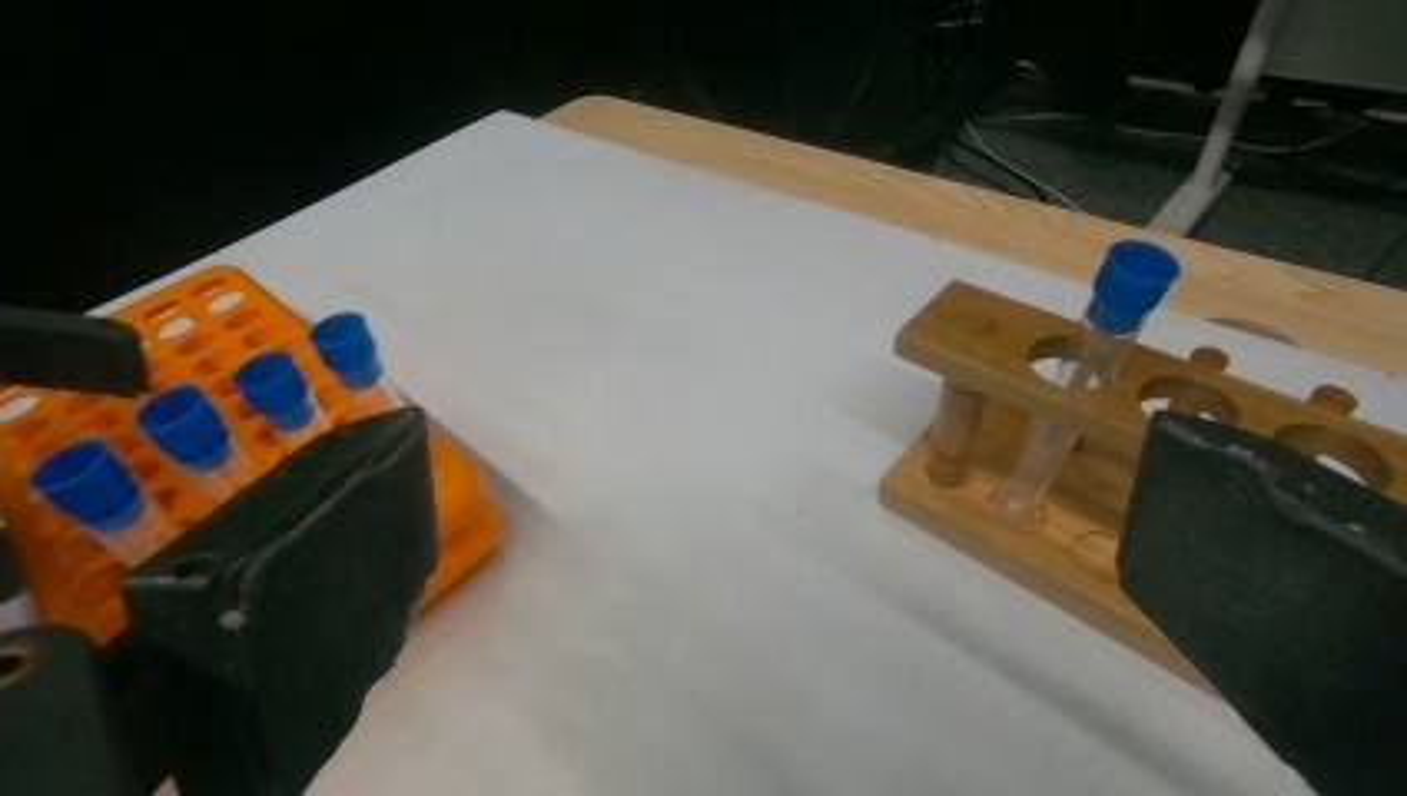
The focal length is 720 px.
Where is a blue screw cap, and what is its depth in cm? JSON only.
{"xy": [343, 343], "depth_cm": 20.3}
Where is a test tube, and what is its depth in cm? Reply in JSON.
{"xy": [177, 419], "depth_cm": 17.6}
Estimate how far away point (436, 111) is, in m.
1.193
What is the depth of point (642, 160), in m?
0.513
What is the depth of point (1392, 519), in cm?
6.2
